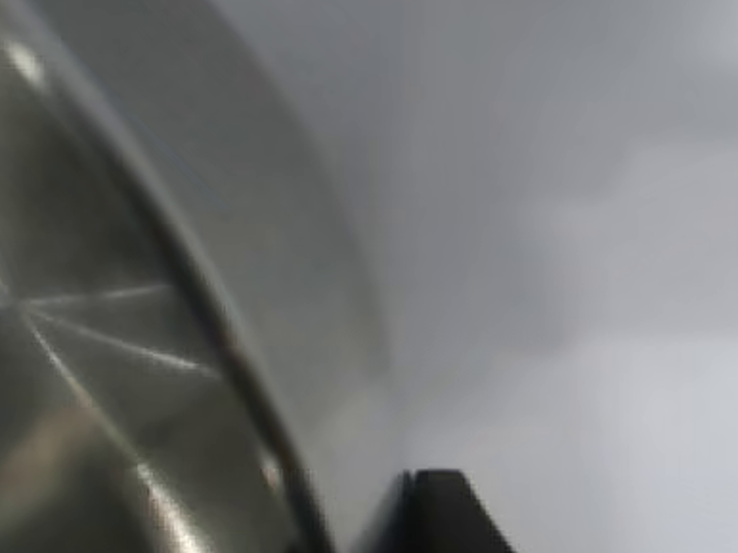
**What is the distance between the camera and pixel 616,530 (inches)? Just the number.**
7.4

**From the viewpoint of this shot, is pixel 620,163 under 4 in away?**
no

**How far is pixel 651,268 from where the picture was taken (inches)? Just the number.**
6.7

